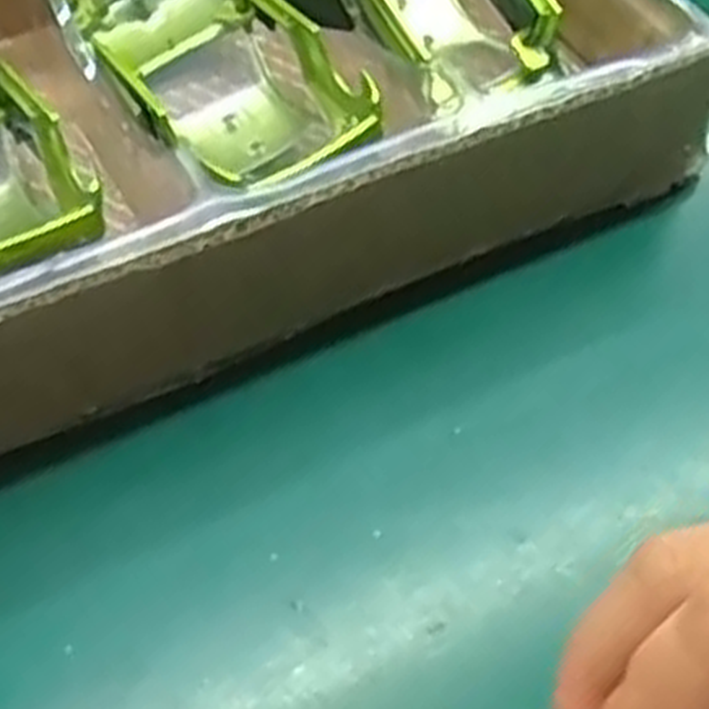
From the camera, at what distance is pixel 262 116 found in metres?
0.37

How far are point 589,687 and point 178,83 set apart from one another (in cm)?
27.0

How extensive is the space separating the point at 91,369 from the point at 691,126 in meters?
0.19

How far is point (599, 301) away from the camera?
0.37m

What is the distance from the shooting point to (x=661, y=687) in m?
0.16

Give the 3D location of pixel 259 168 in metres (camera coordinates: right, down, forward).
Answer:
(-0.029, -0.056, 0.364)

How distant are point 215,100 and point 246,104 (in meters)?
0.01

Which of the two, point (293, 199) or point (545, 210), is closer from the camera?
point (293, 199)

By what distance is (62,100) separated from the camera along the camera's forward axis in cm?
37.8

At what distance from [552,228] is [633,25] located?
0.236 ft

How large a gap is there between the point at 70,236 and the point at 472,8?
18.9 cm

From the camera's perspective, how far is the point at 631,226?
37.9cm

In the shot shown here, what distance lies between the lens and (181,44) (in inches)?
15.14

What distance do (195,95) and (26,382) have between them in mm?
134

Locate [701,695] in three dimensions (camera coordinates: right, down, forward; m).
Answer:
(0.043, 0.042, 0.155)

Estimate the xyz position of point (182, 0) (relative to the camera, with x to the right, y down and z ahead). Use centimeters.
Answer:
(-5.7, -11.7, 39.4)

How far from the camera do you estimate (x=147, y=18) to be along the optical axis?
394 mm

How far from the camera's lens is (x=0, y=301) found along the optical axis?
0.28 metres

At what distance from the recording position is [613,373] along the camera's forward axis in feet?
1.21
